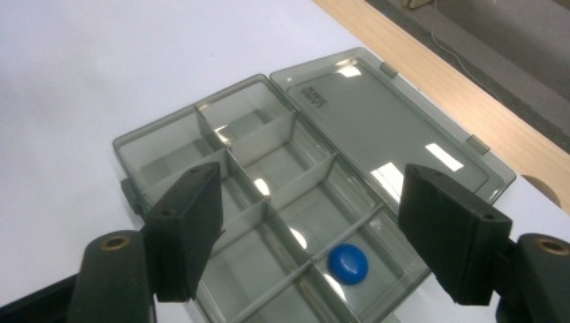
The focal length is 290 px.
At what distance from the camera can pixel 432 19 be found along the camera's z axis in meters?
1.66

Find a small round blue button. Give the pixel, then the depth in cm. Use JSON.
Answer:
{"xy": [348, 263], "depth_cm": 20.6}

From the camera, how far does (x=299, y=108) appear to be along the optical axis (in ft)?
0.76

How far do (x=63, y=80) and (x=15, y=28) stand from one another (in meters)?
0.10

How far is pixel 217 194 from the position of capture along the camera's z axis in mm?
93

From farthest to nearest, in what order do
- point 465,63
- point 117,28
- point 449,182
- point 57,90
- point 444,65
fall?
point 465,63 → point 444,65 → point 117,28 → point 57,90 → point 449,182

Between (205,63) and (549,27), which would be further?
(549,27)

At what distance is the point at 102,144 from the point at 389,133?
256mm

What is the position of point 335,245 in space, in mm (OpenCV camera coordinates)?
(35, 58, 202)

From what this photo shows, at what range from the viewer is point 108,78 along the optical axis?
0.943 ft

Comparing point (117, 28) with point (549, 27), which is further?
point (549, 27)

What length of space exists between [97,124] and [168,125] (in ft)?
0.28

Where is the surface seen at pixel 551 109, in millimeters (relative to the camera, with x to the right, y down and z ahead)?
(1251, -242, 1358)

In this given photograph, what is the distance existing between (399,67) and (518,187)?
0.18 meters

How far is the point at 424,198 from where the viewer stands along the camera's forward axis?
85 millimetres

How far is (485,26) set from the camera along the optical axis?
166.6 centimetres

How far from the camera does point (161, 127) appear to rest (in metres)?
0.22

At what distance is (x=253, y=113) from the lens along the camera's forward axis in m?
0.28
